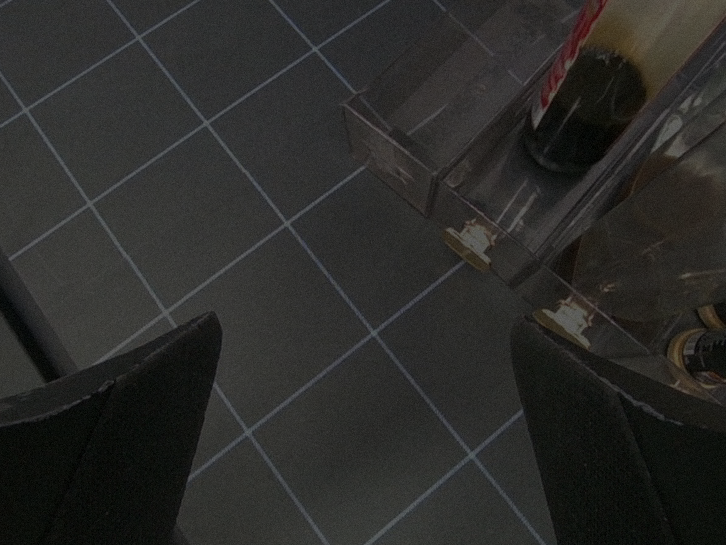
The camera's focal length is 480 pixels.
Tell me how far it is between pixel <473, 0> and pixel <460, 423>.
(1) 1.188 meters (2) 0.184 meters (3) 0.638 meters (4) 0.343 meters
(4)
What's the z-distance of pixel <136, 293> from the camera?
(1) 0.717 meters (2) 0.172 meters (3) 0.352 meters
(3)
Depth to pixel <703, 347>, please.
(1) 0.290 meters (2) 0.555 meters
(1)
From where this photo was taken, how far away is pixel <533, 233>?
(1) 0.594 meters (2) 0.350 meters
(2)
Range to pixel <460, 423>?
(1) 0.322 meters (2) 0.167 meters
(1)
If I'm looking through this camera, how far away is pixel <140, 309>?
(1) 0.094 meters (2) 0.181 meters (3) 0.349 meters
(3)
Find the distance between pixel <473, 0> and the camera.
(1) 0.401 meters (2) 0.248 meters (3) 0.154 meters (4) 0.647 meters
(1)
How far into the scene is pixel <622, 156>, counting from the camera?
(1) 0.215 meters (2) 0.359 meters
(2)
